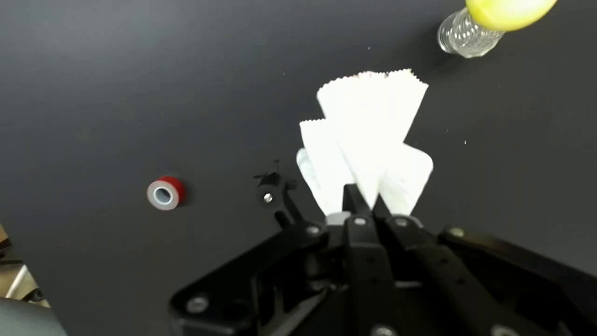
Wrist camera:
Q: From this vantage point, how far off is the yellow ball at (x=506, y=15)? (Unit: centimetres)
A: Close to 28.5 cm.
Q: I'm curious how wide the red tape roll at (x=166, y=188) is. (Unit: centimetres)
A: My estimate is 6.0 cm.
